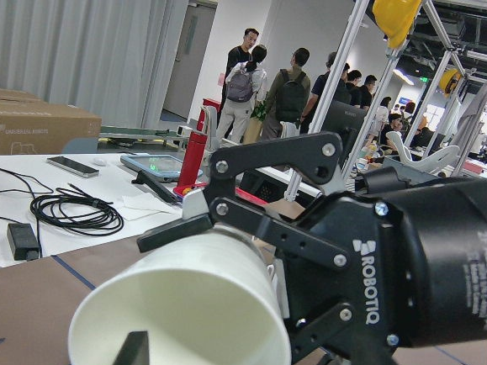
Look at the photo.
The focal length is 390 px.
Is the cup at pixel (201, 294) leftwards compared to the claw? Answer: Yes
